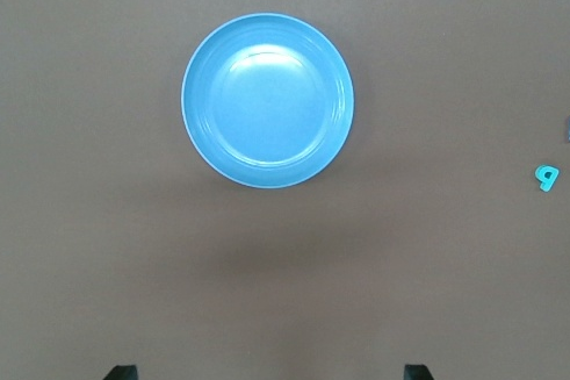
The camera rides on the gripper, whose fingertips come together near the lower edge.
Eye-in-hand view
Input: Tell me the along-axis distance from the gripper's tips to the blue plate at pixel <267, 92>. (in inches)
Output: Roughly 15 in
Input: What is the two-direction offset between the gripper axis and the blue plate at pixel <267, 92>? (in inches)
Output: 1 in to the left and 6 in up
